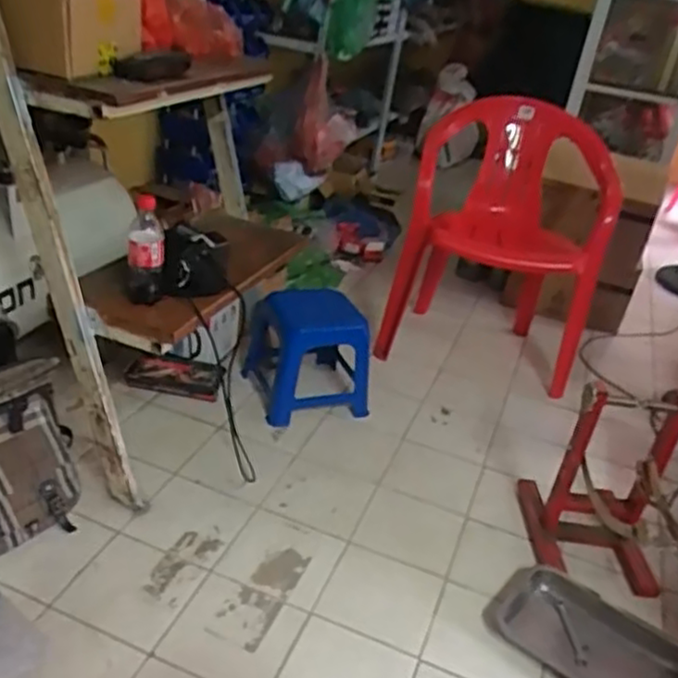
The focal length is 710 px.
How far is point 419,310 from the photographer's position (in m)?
2.181

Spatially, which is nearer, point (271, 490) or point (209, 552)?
point (209, 552)

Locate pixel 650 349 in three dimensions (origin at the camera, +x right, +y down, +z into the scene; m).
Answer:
(0.941, 0.034, 2.202)

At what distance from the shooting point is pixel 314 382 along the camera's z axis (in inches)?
72.25

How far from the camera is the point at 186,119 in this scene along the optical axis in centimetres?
212.9

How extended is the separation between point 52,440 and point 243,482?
38.9cm

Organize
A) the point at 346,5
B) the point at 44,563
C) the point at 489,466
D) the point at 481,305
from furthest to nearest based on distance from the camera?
the point at 481,305, the point at 346,5, the point at 489,466, the point at 44,563

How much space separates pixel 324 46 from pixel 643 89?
94.8 centimetres

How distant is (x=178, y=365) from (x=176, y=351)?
0.035 meters

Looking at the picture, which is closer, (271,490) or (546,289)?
(271,490)

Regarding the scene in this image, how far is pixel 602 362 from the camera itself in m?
2.159

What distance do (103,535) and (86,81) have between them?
2.580 ft

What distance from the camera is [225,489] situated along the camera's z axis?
4.716 ft

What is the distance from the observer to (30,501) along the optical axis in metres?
1.199

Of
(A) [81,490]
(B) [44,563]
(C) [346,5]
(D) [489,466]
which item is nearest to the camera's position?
(B) [44,563]

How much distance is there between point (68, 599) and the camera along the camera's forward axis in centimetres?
115.3

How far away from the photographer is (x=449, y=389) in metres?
1.871

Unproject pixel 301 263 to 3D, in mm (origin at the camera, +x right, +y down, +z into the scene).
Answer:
(-112, -223, 2129)

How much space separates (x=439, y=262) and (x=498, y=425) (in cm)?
53.0

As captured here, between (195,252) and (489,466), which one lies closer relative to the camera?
(195,252)

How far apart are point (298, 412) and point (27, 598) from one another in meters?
0.731

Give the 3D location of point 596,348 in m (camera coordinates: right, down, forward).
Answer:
(0.769, 0.031, 2.176)

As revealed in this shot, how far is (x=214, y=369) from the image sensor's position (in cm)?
176.4
